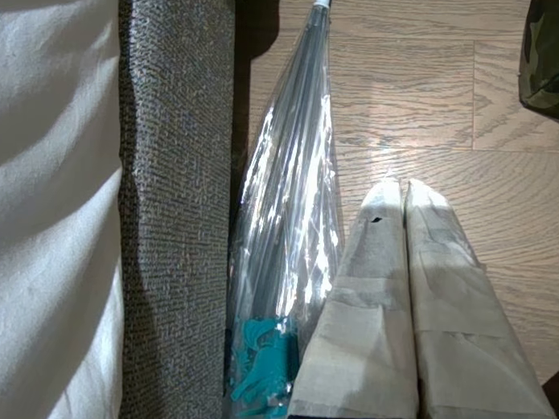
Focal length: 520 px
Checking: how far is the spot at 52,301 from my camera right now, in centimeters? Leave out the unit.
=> 23.3
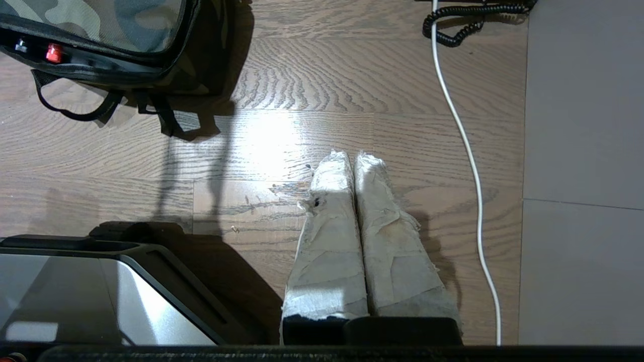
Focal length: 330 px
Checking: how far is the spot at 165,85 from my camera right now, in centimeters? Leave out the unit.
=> 47.0
